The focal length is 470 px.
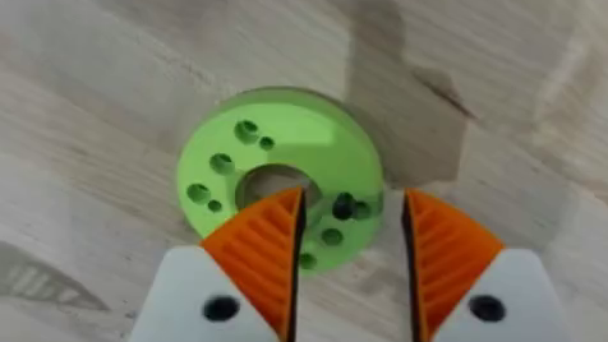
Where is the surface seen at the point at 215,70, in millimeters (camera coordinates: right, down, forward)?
(-35, -40, 193)

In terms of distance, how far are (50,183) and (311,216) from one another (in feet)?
0.424

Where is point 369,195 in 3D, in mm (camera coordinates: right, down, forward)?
(28, 10, 193)

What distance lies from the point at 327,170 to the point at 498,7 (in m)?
0.088

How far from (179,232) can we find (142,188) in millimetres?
30

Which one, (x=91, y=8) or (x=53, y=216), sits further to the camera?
(x=53, y=216)

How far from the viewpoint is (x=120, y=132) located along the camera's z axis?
0.215 m

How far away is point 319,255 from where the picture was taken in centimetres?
21.2

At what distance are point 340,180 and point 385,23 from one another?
0.063m

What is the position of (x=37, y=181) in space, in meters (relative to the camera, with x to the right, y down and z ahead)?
(-0.128, 0.005, 0.236)

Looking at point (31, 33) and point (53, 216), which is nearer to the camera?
point (31, 33)

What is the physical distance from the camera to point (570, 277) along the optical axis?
0.224 m

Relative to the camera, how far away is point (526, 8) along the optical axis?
0.164 metres

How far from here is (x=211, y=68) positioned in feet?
0.634

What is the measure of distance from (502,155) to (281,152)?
0.094m

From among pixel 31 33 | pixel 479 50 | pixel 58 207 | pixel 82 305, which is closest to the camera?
pixel 479 50

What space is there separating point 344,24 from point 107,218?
0.153m

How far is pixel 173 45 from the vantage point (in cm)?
19.0

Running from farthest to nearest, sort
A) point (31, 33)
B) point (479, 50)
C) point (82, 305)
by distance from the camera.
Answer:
point (82, 305) > point (31, 33) > point (479, 50)

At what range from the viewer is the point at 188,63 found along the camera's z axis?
0.634ft

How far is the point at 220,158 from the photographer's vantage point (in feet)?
0.654

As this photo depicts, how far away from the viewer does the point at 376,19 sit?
0.571 ft

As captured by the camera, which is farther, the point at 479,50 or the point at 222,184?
the point at 222,184
